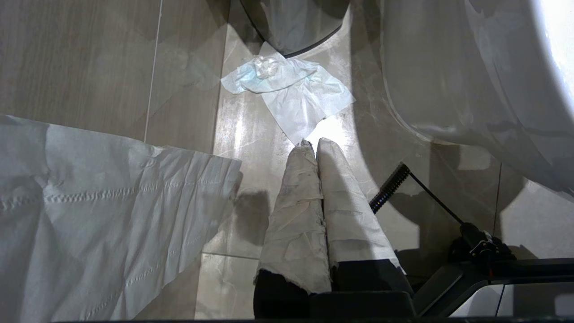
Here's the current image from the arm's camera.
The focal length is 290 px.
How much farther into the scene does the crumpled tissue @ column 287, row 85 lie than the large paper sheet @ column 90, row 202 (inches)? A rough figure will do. 20 inches
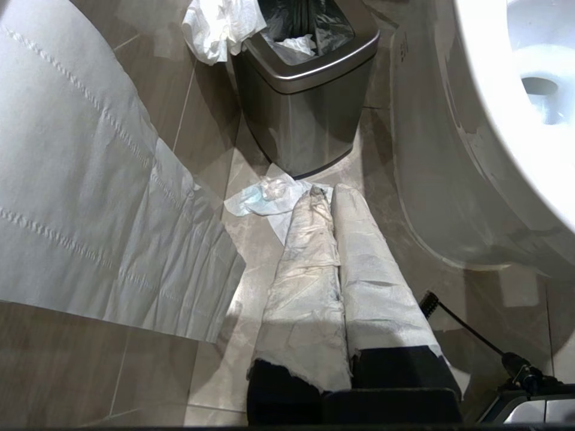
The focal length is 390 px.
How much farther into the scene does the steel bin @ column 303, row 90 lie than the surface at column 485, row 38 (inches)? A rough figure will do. 6 inches
